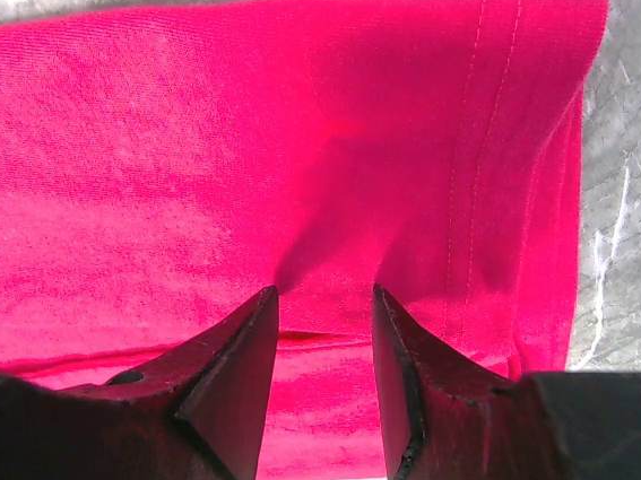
the red cloth at (195,145) camera distance - 0.128 m.
the surface at (352,28) camera depth - 0.101 m.
farther object (the surface at (27,258) | the surface at (33,46)) - The surface at (27,258).
camera-to-surface at (499,323) distance - 0.147 m.
point-to-point distance the red cloth at (195,145)–the surface at (13,226) - 0.076 m.
range the surface at (181,183) to the surface at (352,28) - 0.068 m.
point-to-point distance the surface at (33,46)–the surface at (27,258) - 0.079 m.
